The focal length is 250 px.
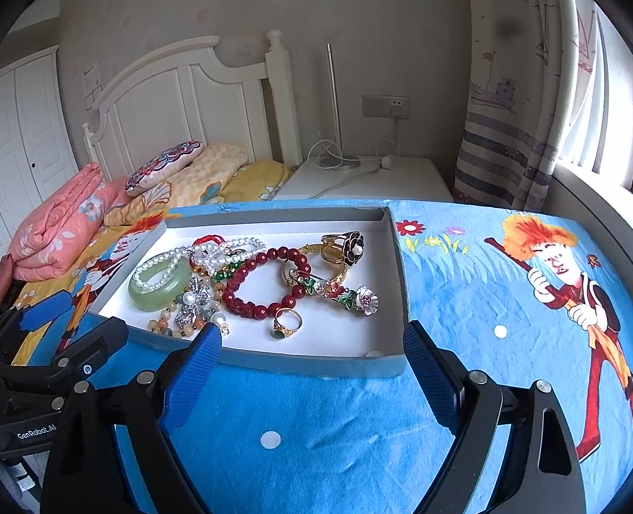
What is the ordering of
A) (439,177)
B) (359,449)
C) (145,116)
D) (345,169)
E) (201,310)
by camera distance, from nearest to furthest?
(359,449), (201,310), (439,177), (345,169), (145,116)

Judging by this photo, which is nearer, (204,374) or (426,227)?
(204,374)

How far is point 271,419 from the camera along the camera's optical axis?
134 mm

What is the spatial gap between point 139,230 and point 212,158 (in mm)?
622

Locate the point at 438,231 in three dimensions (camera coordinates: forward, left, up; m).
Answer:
(0.265, -0.139, 0.030)

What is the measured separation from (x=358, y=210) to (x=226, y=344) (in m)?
0.181

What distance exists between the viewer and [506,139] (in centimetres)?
47.6

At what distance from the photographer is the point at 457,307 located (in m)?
0.183

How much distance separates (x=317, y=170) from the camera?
0.845m

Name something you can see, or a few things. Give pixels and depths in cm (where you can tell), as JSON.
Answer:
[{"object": "black flower ring", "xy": [347, 244]}, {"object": "gold bangle", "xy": [312, 267]}, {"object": "green stone", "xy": [287, 322], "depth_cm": 19.0}, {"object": "enamelled flower pin", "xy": [345, 296], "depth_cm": 18.9}, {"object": "dark red bead bracelet", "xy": [266, 283]}]

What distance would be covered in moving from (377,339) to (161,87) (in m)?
1.341

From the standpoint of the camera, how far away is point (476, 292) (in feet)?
0.627

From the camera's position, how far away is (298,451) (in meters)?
0.116

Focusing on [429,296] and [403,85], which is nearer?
[429,296]

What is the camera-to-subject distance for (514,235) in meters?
0.245

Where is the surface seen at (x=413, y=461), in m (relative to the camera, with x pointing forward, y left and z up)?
(0.102, -0.056, -0.116)

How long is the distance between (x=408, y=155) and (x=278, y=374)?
96.6cm

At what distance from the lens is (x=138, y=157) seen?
3.666 ft
